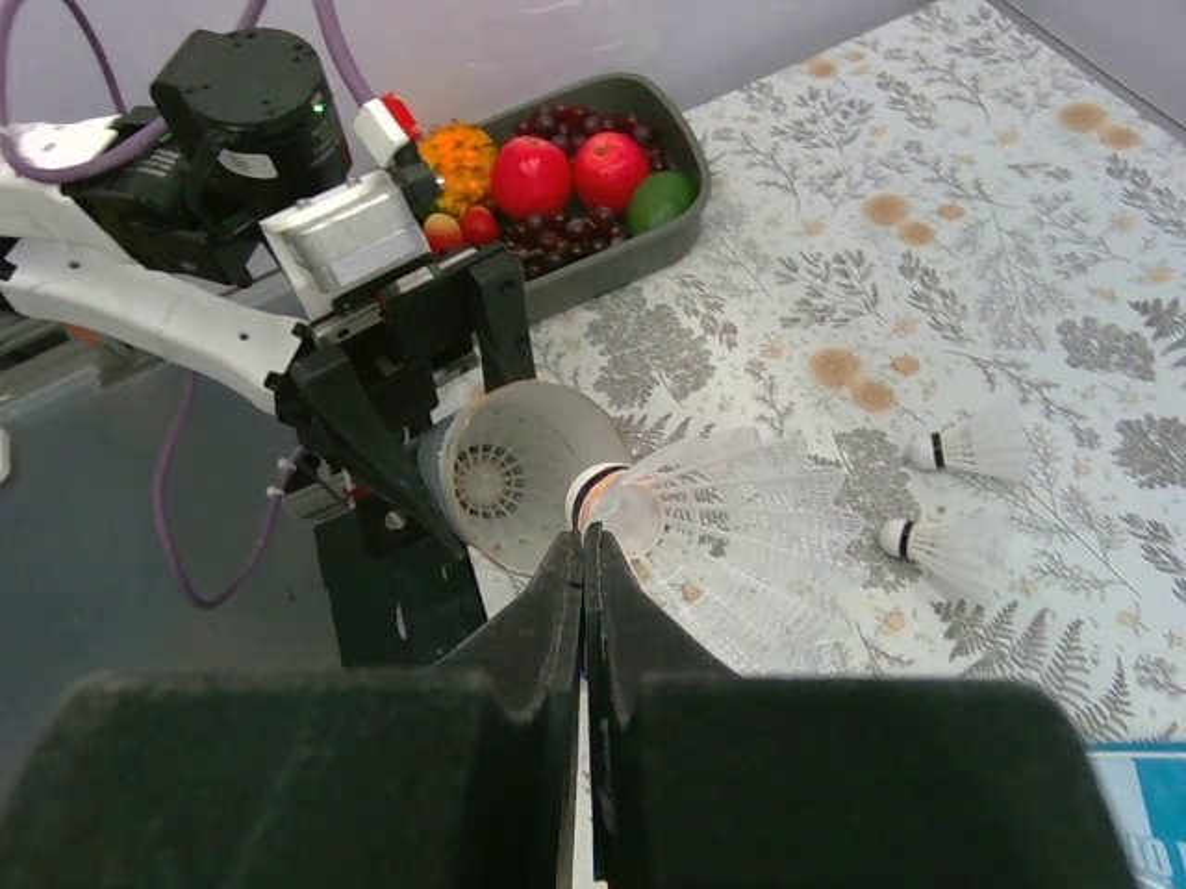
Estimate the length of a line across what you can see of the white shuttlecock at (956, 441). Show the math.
Physical size ≈ 7.9 cm
Edge pixels: (912, 441), (1027, 441)
Size in pixels = 1027 - 912 = 115 px
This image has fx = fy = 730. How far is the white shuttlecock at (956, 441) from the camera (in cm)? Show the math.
Distance = focal length × physical size / size in pixels = 730 × 7.9 / 115 = 50.1 cm
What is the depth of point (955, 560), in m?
0.50
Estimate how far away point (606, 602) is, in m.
0.10
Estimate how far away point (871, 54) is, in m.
0.77
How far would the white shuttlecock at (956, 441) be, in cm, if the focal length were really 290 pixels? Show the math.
Distance = focal length × physical size / size in pixels = 290 × 7.9 / 115 = 19.9 cm
